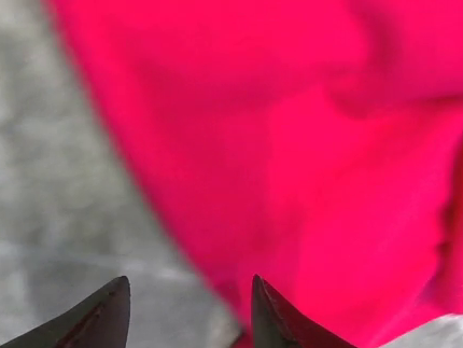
How far to the side of the end effector does the red cloth @ (x=327, y=137) lie? A rough figure will do. Don't use digits. Answer: right by two inches
What's the distance from my viewpoint to the red cloth @ (x=327, y=137)? A rough figure will do. Don't use digits. Answer: six inches
